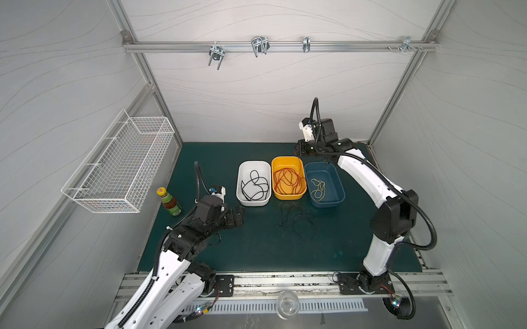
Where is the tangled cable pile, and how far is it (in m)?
(296, 216), 0.919 m
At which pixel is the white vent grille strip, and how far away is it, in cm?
(260, 306), 71.1 cm
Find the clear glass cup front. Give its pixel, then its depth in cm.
(287, 304), 64.8 cm
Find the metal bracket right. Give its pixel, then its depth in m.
(406, 44), 0.781 m
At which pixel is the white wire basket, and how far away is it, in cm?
(113, 172), 68.6 cm
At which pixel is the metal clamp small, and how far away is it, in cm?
(306, 45), 80.0 cm
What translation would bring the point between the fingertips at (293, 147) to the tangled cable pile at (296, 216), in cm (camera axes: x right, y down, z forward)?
2.2, 31.3, 5.3
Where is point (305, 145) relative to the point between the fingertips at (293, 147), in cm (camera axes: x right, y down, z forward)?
3.0, 0.1, -10.7
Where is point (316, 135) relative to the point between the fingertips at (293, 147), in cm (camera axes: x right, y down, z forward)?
5.5, -2.6, -18.6
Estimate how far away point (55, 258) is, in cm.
52.3
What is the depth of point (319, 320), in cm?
68.5
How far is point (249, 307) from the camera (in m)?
0.709
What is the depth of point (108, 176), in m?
0.664
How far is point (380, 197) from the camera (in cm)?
50.0
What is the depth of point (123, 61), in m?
0.784
